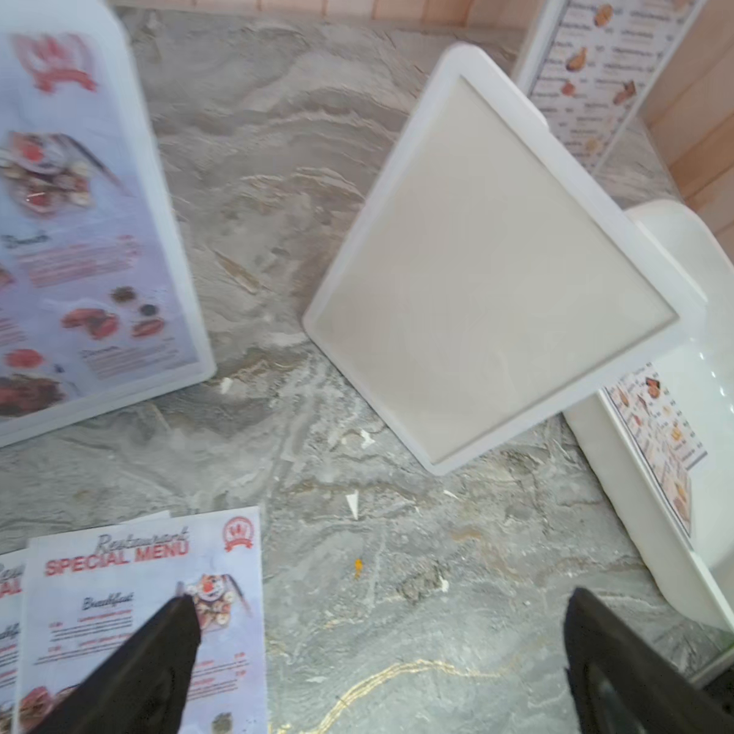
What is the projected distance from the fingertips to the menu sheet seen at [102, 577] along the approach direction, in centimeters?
11.7 centimeters ahead.

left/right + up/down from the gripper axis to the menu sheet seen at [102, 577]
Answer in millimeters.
In gripper coordinates, pointing the fingers straight at the menu sheet seen at [102, 577] calls for a shift of 176 millimeters to the left and 137 millimeters down.

